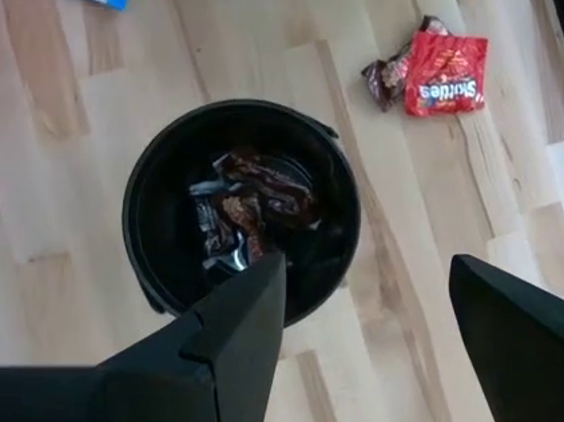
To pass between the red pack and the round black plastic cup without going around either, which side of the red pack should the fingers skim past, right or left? left
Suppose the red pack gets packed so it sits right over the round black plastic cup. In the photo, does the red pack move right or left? left
